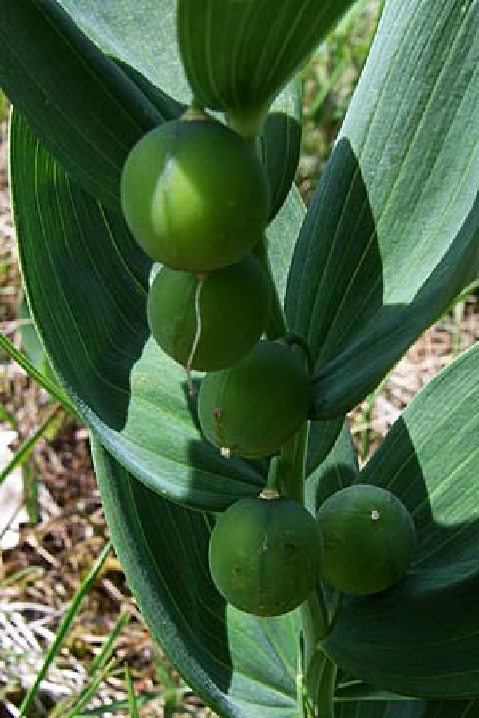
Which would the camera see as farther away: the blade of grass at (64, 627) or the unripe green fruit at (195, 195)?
The blade of grass is the more distant one.
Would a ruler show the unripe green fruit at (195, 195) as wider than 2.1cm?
No.
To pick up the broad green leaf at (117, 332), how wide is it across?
Just about 2.7cm.
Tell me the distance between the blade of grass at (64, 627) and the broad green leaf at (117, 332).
Estimated: 4.4cm.
